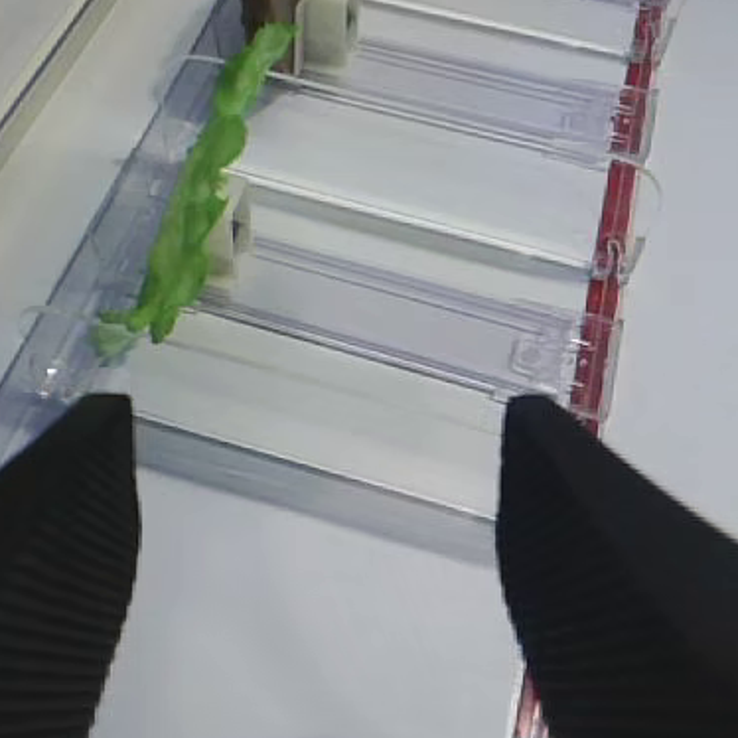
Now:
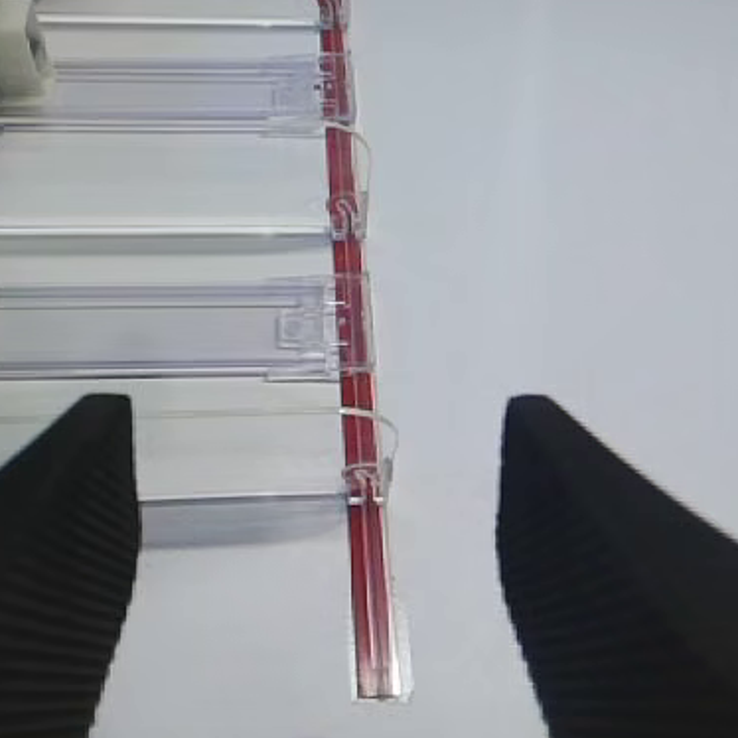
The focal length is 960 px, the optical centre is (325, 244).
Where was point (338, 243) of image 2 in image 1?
[596, 282]
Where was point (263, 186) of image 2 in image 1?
[533, 205]
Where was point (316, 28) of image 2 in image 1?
[625, 59]
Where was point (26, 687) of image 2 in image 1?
on the gripper
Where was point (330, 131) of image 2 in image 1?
[615, 166]
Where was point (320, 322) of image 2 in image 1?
[560, 357]
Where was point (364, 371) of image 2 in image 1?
[593, 419]
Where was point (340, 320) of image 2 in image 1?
[581, 361]
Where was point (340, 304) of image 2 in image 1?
[584, 345]
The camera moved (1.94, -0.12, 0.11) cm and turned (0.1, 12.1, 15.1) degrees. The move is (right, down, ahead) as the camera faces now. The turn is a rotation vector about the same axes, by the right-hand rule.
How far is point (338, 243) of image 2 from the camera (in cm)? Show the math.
Same point in image 1: (596, 282)
Lens distortion: small
With the camera's turn undone = (596, 282) rotated by (-0.1, -12.1, -15.1) degrees = (389, 239)
Parallax in x = 389 - 338 = 51 px
Pixels from centre = 389 - 325 = 64 px
Depth = (focal length * move right - pixels from centre * move ahead) / parallax = (960 * 1.94 - 64 * 0.11) / 51 = (1862.4 - 7.04) / 51 = 1855.36 / 51 = 36.4 cm
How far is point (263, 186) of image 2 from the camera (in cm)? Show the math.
Same point in image 1: (533, 205)
Lens distortion: small
With the camera's turn undone = (533, 205) rotated by (-0.1, -12.1, -15.1) degrees = (313, 182)
Parallax in x = 313 - 263 = 50 px
Pixels from centre = 313 - 325 = -12 px
Depth = (focal length * move right - pixels from centre * move ahead) / parallax = (960 * 1.94 - (-12) * 0.11) / 50 = (1862.4 - (-1.32)) / 50 = 1863.72 / 50 = 37.3 cm
